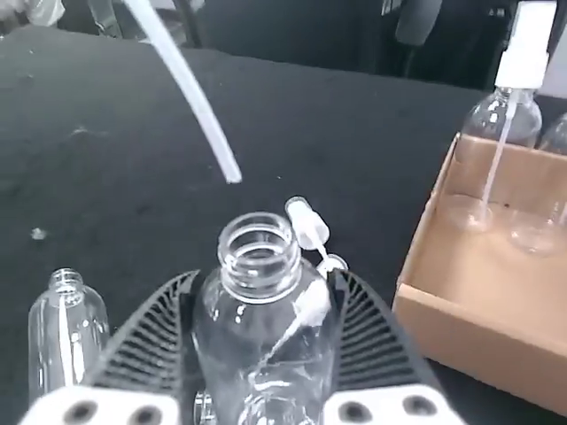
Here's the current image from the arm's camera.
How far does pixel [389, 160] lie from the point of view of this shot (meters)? roughly 0.334 m
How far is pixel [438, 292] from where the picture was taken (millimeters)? roughly 252 mm
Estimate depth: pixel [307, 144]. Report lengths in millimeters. roughly 359 mm
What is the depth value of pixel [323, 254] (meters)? roughly 0.270 m
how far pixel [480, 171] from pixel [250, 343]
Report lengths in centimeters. roughly 24.2 cm
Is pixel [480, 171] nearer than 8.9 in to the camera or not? no
